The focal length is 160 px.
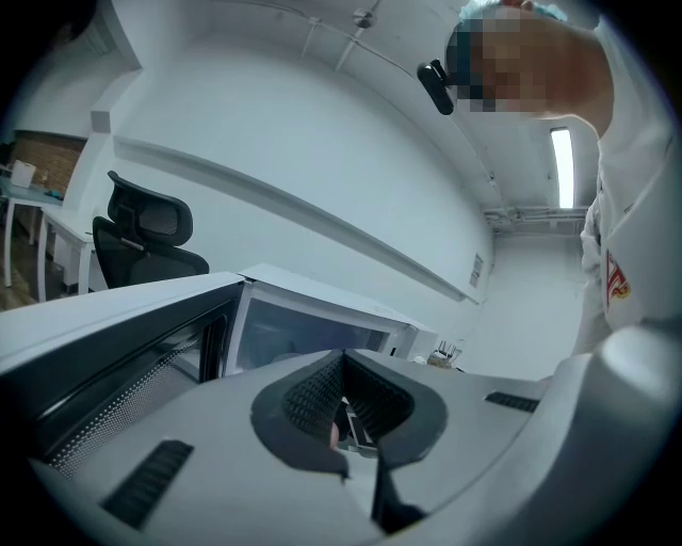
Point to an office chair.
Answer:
(150, 229)

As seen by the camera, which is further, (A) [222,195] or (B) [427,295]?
(B) [427,295]

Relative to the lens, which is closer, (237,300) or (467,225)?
(237,300)

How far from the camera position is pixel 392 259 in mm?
1704

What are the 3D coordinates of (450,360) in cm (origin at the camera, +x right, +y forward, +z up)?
(206.0, 247.8, -169.1)

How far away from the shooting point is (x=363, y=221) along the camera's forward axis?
1.341 meters

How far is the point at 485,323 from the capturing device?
2.426 metres

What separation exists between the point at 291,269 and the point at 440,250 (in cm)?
173.9

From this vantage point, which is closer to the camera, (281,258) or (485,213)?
(281,258)

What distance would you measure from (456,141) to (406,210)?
1284 millimetres

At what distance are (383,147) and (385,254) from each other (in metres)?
1.095

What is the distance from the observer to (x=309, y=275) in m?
1.377

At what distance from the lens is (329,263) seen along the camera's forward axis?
4.711ft

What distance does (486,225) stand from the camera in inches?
92.56

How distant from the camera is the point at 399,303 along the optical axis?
181.7 cm

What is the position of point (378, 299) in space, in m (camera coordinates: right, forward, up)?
(0.402, 1.691, -0.293)

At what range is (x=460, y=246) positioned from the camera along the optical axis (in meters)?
1.999

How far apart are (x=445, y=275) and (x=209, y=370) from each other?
2.341m
